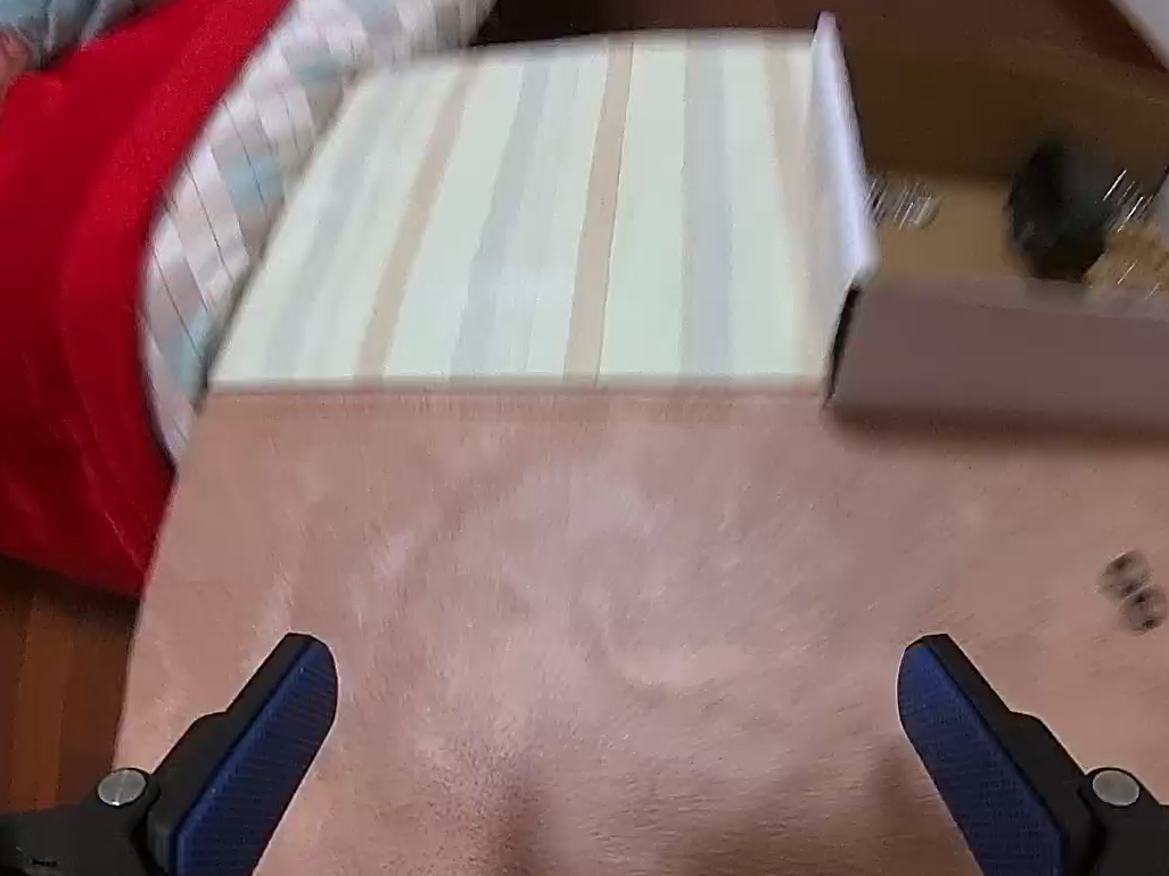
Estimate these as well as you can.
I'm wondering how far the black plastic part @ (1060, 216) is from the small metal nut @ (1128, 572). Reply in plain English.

About 4.8 inches apart.

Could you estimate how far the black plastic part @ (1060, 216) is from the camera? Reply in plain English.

About 7.6 inches.

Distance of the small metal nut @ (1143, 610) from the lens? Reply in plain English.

6.9 inches, roughly.

